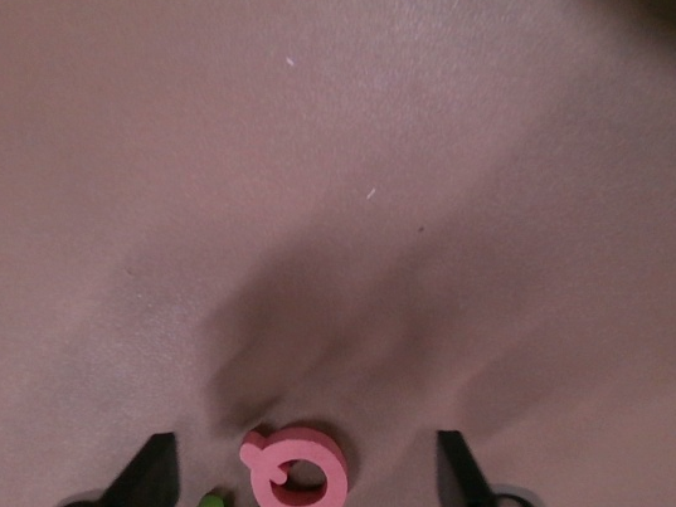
Guess how far pixel (579, 345) is from the lens.
(A) 10.5 inches
(B) 3.4 inches
(C) 6.0 inches
Answer:
C
How far off is pixel (579, 345) from pixel (275, 125)?
(A) 2.2 inches
(B) 4.6 inches
Answer:
B
Can you measure pixel (8, 3) to pixel (287, 452)?
(A) 3.0 inches
(B) 6.4 inches
Answer:
B
Camera distance of pixel (275, 125)?
(A) 28.3 inches
(B) 5.8 inches
(C) 16.7 inches
(D) 9.8 inches
Answer:
B
Depth estimate for pixel (287, 452), please.
(A) 3.6 inches
(B) 6.2 inches
Answer:
B
how far away is pixel (341, 297) from the camera in this shot
(A) 6.1 inches
(B) 12.7 inches
Answer:
A
What is the distance between the camera and pixel (161, 341)?
(A) 3.5 inches
(B) 1.9 inches
(C) 6.3 inches
(D) 1.0 inches
Answer:
C
